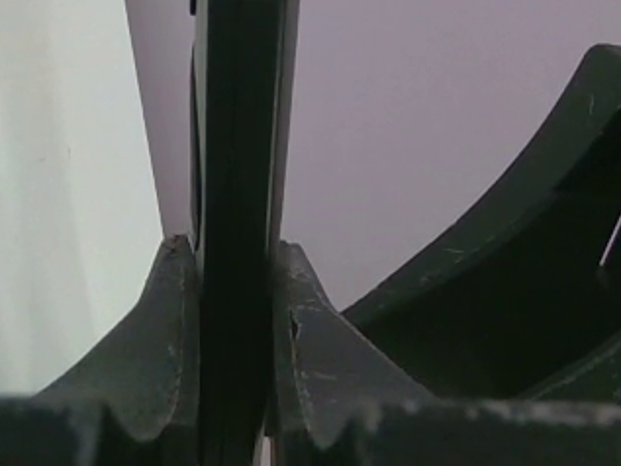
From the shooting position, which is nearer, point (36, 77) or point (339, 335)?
point (339, 335)

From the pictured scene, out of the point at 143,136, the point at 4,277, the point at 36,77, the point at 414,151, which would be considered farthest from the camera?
the point at 414,151

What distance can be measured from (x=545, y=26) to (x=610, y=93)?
21.52 inches

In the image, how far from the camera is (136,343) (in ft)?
0.312

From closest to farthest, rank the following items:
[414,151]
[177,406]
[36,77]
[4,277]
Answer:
1. [177,406]
2. [4,277]
3. [36,77]
4. [414,151]

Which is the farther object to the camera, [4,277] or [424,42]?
[424,42]

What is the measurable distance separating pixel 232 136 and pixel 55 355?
16.49 inches

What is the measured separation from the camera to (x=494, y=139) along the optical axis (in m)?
0.705

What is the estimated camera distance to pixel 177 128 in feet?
2.419

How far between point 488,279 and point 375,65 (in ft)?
1.817

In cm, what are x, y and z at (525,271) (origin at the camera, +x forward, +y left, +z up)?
(17.4, -4.7, -0.8)

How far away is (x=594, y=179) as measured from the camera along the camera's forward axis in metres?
0.167

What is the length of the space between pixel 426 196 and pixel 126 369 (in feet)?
2.149

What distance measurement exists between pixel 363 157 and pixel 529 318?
55.2 centimetres

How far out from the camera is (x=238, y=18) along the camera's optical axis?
85mm

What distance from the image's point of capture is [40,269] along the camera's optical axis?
464 millimetres

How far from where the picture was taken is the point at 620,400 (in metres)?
0.134

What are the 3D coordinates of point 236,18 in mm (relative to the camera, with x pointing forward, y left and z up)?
(85, 9, 25)

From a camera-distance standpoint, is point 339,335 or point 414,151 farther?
point 414,151

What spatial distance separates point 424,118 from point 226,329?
0.621 meters

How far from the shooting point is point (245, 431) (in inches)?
4.84

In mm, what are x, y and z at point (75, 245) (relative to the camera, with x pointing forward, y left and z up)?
(512, 159, -9)

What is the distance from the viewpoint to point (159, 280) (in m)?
0.120
